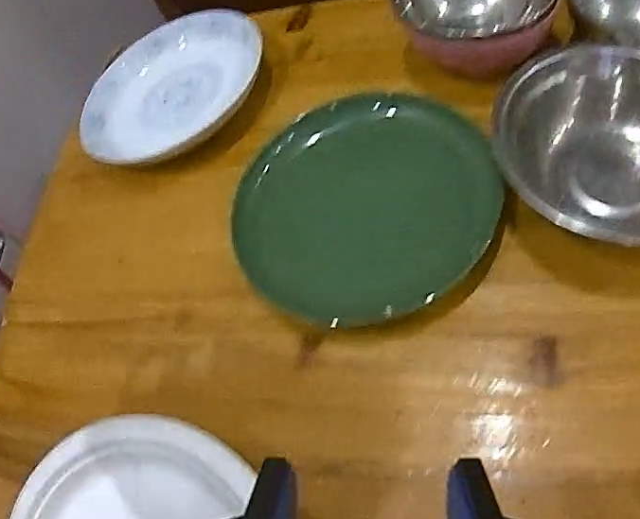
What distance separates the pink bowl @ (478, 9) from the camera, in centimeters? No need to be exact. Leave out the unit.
39
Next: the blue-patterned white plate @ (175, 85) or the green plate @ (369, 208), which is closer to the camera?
green plate
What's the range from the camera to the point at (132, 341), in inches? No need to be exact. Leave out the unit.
15
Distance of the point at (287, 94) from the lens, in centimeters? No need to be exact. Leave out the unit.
45
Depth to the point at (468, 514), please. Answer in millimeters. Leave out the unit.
94
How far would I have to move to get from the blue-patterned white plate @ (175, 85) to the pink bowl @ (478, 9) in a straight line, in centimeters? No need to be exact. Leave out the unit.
27
